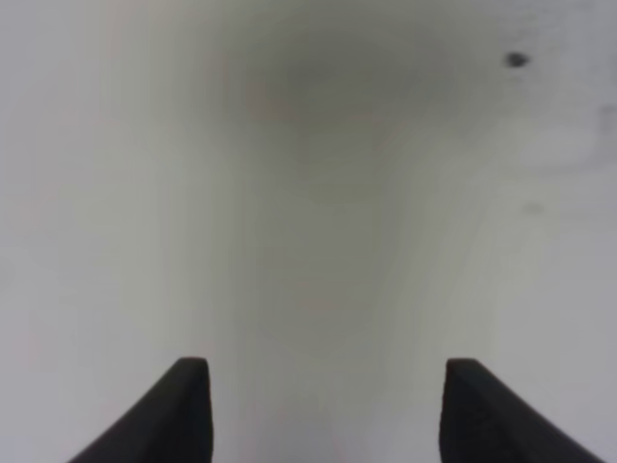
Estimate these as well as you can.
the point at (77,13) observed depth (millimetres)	311
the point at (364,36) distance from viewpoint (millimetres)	310
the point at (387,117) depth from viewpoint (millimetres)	311
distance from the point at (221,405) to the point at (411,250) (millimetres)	129
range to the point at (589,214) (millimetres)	311
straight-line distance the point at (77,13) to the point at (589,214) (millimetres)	284
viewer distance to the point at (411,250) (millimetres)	312
